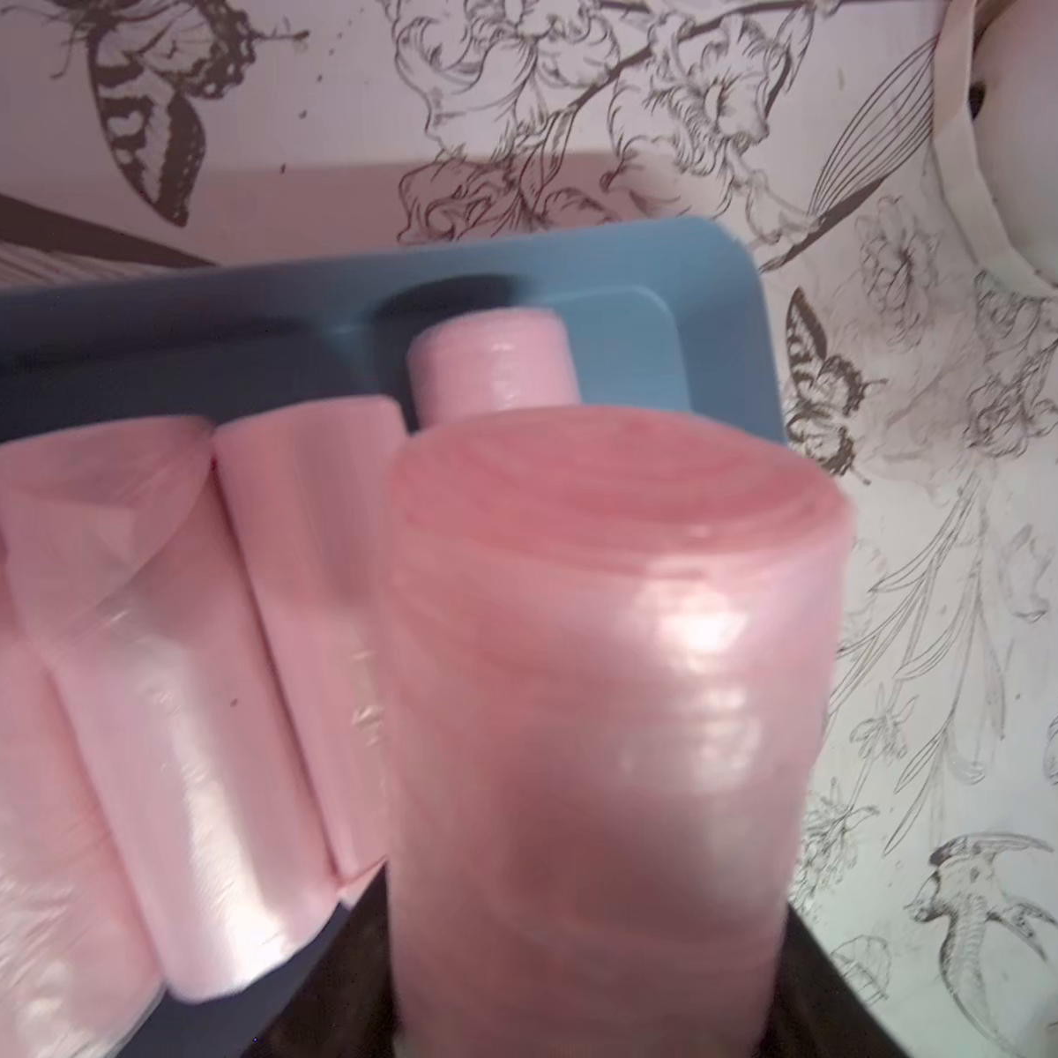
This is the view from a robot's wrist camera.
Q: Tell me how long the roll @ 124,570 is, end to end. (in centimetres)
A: 12.3 centimetres
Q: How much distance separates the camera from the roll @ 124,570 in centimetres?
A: 12.3 centimetres
